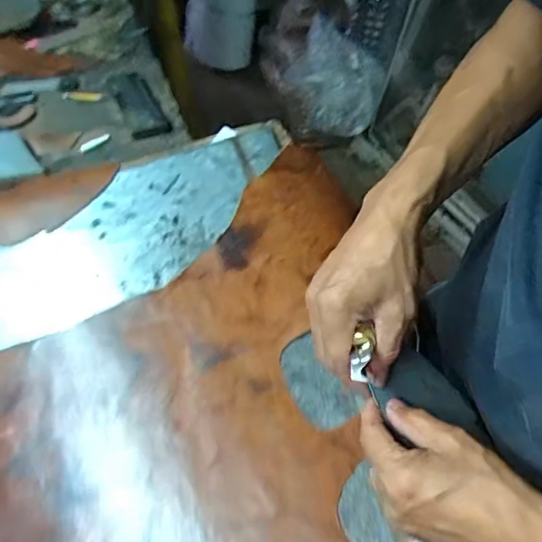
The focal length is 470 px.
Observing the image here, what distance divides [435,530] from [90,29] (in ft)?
3.032

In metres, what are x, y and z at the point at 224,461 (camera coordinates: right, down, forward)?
(-0.038, 0.160, 0.398)

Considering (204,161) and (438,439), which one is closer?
(438,439)

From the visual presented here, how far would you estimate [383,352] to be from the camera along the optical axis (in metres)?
0.327

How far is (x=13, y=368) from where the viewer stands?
464 mm

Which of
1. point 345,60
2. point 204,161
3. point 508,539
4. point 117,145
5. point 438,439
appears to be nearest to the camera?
point 508,539

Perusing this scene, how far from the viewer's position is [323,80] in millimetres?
1711

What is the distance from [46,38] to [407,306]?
2.709 feet

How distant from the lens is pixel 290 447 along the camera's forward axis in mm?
402

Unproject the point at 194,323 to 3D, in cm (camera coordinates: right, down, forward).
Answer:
(-7.6, 5.3, 47.6)

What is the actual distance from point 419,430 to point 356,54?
1.608 meters

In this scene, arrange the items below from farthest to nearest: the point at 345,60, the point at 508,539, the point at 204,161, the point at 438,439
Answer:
the point at 345,60
the point at 204,161
the point at 438,439
the point at 508,539

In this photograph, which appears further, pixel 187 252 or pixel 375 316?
pixel 187 252

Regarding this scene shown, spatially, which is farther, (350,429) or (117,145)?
(117,145)

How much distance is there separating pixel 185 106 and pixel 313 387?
1.579 m

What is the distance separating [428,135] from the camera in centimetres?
34.8

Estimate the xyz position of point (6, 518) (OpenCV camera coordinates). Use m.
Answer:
(-0.208, 0.195, 0.385)

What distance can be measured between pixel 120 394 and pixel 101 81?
53.0 cm

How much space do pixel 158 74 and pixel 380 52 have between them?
1140mm

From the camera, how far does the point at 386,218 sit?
331 millimetres

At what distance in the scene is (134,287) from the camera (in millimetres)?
505

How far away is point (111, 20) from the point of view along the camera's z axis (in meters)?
0.864

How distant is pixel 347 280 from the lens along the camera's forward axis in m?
0.318
